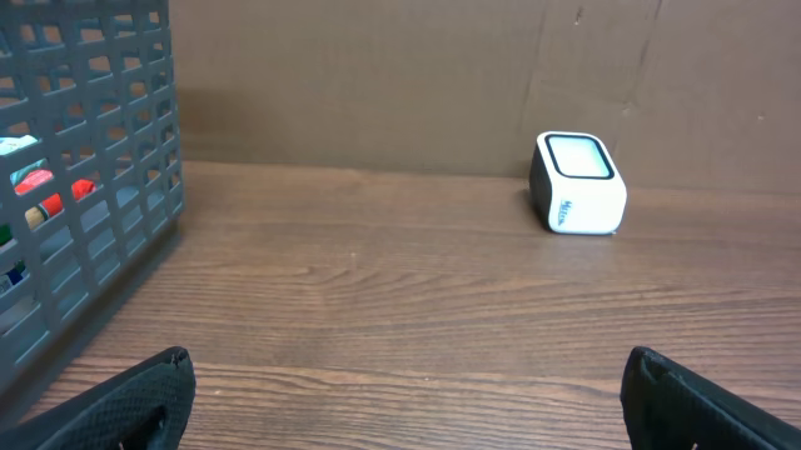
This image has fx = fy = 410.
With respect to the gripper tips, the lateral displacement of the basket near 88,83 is 19.6 cm left.
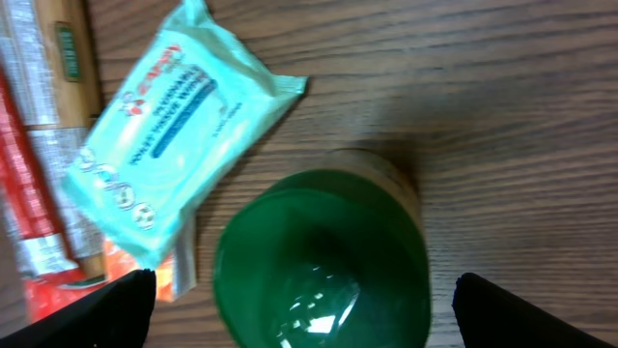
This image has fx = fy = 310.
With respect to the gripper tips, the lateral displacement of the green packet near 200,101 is 5.2 cm left.
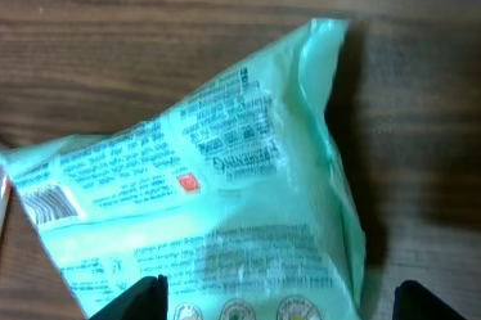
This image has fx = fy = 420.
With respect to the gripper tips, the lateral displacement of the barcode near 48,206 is 7.5 cm left.
